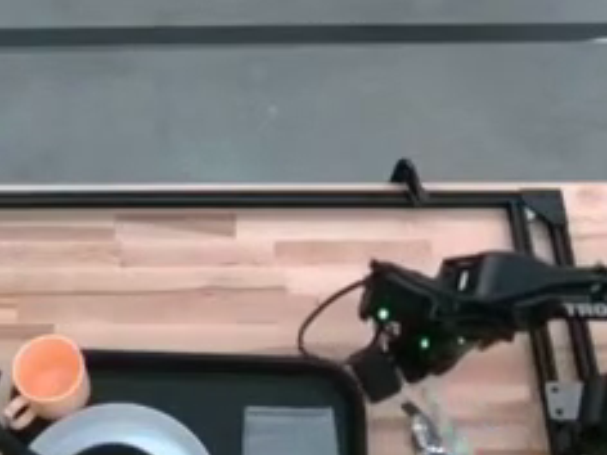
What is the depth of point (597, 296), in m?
0.720
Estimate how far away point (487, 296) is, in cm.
76.3
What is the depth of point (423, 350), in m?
0.904
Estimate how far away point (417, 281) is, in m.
0.825
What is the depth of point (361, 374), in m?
0.921
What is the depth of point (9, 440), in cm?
93.6
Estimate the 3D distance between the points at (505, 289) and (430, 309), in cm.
7.9
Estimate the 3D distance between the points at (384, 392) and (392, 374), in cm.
2.2
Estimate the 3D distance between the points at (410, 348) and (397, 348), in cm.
1.7
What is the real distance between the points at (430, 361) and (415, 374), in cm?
3.1
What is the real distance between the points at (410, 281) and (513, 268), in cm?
10.0
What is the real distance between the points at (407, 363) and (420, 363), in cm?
1.8
